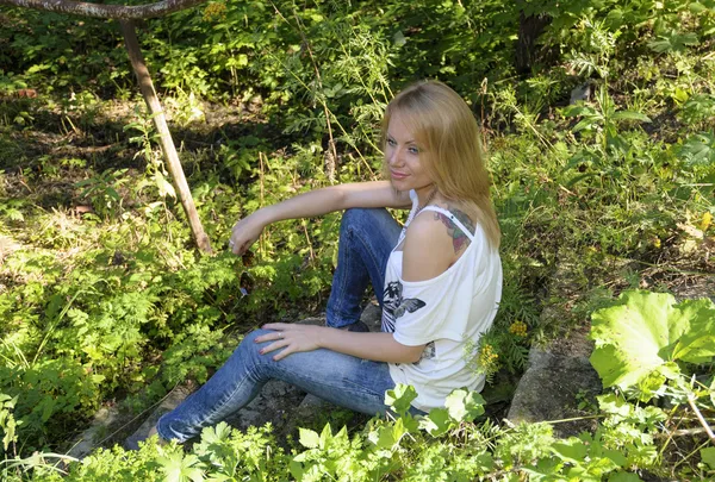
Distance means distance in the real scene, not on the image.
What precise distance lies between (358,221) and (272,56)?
1.19m

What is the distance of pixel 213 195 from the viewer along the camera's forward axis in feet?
15.9

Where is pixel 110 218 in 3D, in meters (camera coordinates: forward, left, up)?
(4.68, 1.54, 0.14)

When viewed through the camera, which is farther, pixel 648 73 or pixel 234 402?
pixel 648 73

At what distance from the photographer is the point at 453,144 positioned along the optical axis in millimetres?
2320

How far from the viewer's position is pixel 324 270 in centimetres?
363

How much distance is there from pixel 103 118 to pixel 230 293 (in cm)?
289

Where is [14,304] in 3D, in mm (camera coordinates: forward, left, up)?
(3971, 1811, -334)

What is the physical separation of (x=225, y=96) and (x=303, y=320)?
9.76 feet

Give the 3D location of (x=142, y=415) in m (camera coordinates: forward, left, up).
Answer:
(3.17, 0.91, -0.74)

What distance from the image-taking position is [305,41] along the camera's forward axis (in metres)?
3.64

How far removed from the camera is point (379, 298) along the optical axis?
2877 millimetres

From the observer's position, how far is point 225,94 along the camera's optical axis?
5.98m

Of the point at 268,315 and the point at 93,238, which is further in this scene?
the point at 93,238

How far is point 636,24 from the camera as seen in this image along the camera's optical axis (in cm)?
437

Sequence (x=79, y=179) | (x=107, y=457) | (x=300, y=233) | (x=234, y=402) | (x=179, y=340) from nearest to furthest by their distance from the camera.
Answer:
1. (x=107, y=457)
2. (x=234, y=402)
3. (x=179, y=340)
4. (x=300, y=233)
5. (x=79, y=179)

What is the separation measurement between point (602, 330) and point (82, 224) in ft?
11.5

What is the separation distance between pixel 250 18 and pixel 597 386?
4.28m

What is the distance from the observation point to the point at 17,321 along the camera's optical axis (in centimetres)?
369

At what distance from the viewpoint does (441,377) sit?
2371 millimetres

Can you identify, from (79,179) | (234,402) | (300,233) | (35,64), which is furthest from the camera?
(35,64)

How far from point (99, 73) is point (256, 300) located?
12.5ft

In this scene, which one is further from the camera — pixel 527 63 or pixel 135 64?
pixel 527 63
